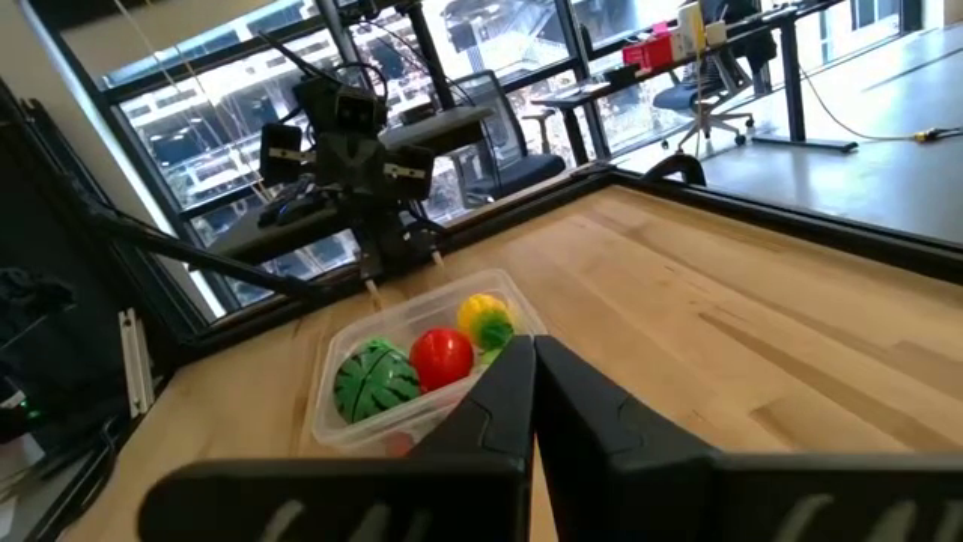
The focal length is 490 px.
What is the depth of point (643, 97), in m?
3.60
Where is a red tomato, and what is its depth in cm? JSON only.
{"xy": [443, 354], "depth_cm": 36.3}
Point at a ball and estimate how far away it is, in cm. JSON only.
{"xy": [376, 378], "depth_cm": 33.2}
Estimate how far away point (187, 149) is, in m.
2.94
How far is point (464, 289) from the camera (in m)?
0.46
